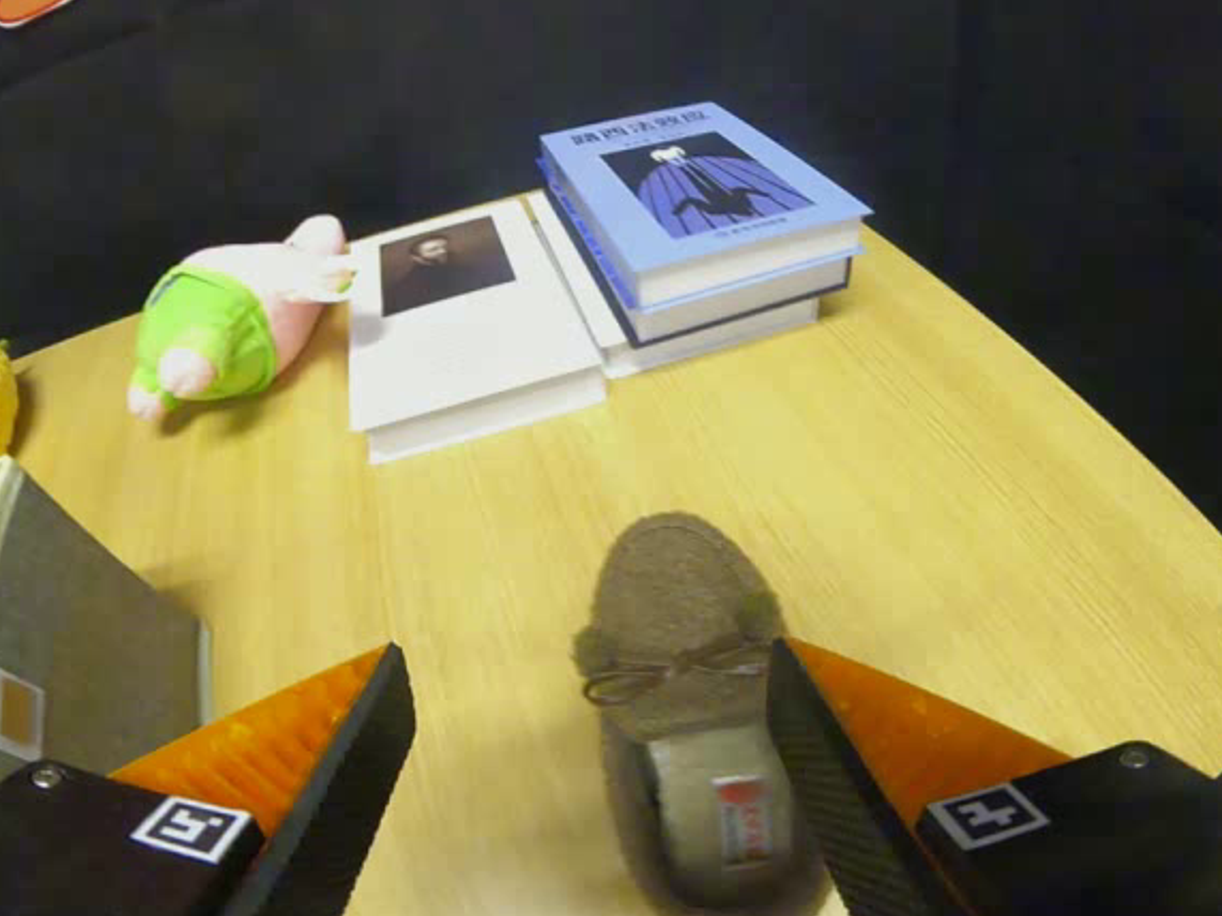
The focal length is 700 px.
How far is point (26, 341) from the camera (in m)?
0.69
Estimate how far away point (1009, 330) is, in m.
0.87
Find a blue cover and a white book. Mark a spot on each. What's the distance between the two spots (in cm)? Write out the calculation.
Blue cover: pixel (685, 182), depth ≈ 46.3 cm
White book: pixel (476, 364), depth ≈ 43.5 cm
Difference in the image plane ≈ 19.8 cm
Depth difference = 46.3 - 43.5 = 2.8 cm
Total distance = sqrt(difference in the image plane^2 + depth difference^2) = sqrt(19.8^2 + 2.8^2) = 20.0 cm
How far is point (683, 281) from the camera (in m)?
0.40
